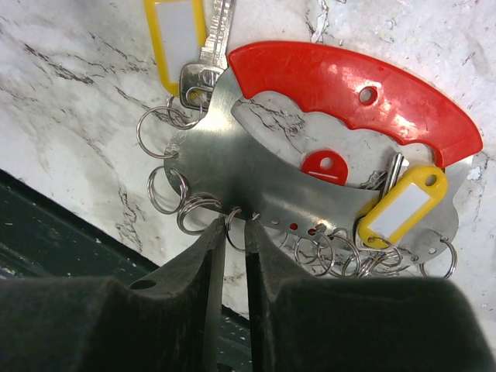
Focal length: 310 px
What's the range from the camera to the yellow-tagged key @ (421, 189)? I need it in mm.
141 mm
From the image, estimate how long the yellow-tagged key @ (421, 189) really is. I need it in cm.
4.9 cm
